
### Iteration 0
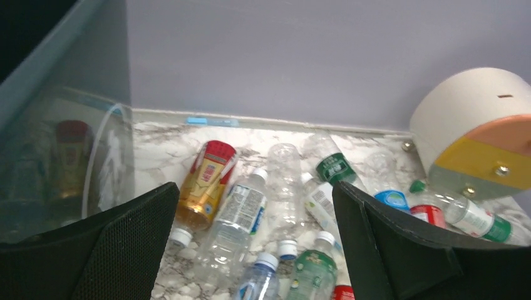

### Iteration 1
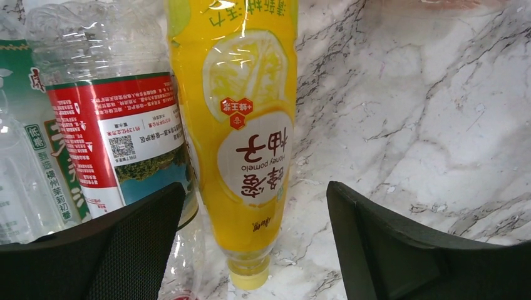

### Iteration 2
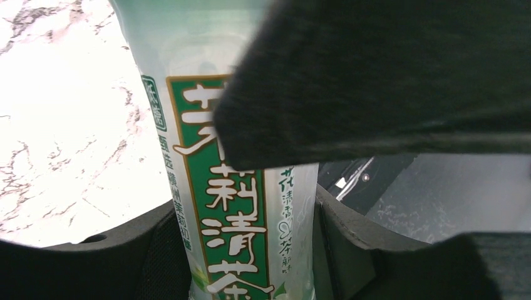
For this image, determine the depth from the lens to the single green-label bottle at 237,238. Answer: 8.0 cm
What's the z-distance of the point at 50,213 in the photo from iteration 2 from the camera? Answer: 26.1 cm
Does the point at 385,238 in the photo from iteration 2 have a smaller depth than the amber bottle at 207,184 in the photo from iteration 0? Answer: Yes
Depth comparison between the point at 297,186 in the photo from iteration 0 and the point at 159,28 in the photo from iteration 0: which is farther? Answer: The point at 297,186 in the photo from iteration 0
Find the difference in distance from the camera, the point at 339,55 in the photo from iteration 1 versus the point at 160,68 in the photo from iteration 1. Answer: 3.3 cm
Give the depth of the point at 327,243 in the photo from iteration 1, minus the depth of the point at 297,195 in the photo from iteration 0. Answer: -30.1 cm
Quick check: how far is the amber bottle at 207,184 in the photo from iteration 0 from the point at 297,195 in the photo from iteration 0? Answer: 19.0 cm
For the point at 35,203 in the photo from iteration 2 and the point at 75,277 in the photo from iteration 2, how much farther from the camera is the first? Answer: 20.6 cm
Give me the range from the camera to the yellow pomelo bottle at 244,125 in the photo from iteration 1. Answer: 13.0 cm
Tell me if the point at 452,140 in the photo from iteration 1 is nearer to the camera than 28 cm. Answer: Yes
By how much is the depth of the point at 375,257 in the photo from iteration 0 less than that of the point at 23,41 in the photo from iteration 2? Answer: 14.9 cm
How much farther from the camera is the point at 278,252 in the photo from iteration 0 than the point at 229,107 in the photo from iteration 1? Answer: 28.4 cm
